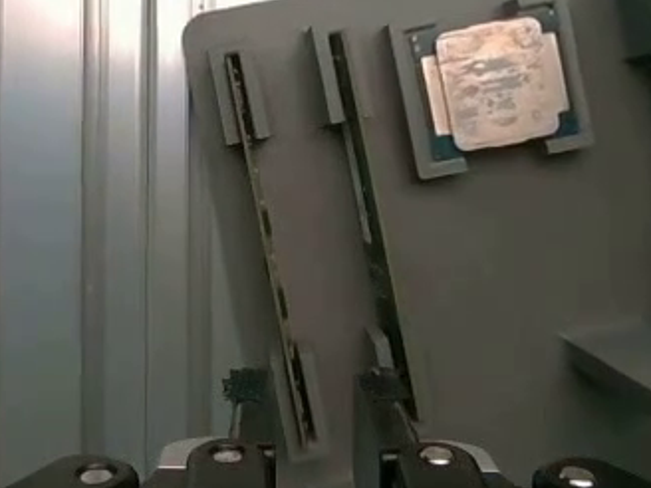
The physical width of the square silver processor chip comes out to 4.3 cm.
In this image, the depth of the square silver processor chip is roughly 27.5 cm.
